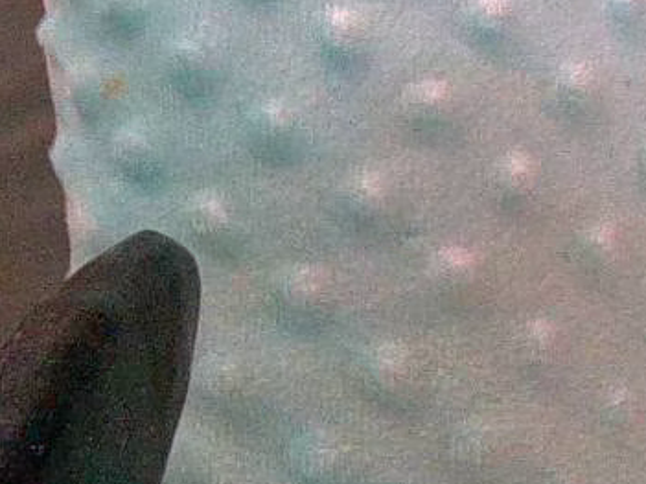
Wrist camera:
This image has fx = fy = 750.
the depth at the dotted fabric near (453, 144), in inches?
4.9 in.
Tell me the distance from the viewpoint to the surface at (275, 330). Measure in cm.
13.1 cm.
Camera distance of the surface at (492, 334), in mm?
128 mm.
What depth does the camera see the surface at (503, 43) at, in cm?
12.4 cm.
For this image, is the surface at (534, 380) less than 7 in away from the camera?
Yes.
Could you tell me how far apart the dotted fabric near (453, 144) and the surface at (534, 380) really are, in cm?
4.3 cm.
